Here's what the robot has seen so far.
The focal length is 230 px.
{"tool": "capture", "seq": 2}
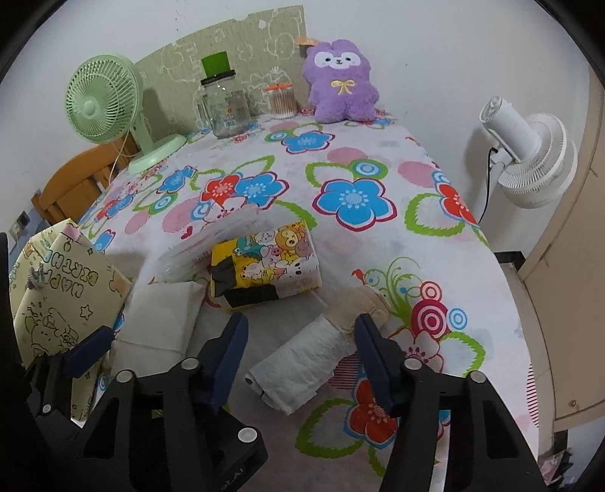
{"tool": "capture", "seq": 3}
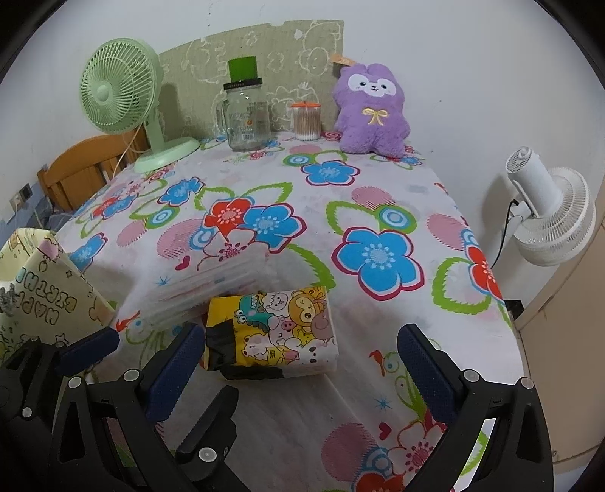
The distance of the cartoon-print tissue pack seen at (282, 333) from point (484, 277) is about 192 mm.
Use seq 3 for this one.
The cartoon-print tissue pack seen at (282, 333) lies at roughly 124 mm from the camera.
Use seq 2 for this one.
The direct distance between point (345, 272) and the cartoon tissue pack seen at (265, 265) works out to 59 mm.
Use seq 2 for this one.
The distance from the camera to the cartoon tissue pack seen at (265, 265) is 155 mm.
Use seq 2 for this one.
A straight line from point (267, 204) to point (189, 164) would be 243 mm long.
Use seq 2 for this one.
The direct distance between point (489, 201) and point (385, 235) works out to 816 mm.
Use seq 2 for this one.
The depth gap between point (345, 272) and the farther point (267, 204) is 67 mm.
